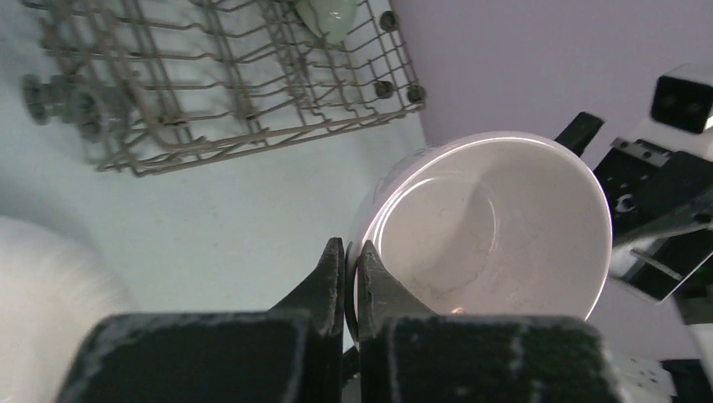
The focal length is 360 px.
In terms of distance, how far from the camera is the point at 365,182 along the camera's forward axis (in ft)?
1.81

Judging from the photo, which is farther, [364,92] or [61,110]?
[364,92]

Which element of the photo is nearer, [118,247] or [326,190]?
[118,247]

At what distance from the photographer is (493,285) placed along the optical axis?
0.557 feet

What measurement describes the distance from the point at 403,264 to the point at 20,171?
0.24 metres

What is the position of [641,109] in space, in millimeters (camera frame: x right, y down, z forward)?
(520, -171, 659)

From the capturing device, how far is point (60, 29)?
0.840 feet

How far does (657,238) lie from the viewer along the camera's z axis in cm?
24.6

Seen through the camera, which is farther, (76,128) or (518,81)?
(518,81)

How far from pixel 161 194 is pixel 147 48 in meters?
0.13

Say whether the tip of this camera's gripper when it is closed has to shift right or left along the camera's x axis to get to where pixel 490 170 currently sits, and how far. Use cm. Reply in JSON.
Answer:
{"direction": "right", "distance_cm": 5.7}

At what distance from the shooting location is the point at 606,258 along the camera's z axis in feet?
0.48

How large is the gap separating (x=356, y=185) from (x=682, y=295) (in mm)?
383

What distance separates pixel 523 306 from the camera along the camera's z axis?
0.17 meters

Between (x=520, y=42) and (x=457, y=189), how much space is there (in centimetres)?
73.5

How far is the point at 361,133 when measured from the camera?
0.58 meters

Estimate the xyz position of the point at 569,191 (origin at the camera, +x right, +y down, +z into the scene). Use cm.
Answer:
(8.4, -0.5, 14.3)

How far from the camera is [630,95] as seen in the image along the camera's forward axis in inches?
26.14

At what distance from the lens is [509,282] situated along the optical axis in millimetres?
168

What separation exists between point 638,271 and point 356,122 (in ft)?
1.16

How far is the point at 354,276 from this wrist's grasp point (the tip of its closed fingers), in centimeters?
5.0

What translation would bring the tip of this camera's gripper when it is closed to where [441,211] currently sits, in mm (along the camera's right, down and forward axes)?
(39, -14, 11)

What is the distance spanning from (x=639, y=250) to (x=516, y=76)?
0.61 m

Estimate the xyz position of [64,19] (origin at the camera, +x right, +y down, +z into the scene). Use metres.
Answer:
(-0.212, -0.131, 0.257)

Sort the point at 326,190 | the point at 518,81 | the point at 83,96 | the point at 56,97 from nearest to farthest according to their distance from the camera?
the point at 83,96, the point at 56,97, the point at 326,190, the point at 518,81

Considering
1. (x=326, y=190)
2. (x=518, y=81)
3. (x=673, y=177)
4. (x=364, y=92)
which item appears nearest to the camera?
(x=673, y=177)

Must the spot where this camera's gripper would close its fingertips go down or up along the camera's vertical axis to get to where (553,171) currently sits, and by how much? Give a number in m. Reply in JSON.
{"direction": "up", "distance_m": 0.030}
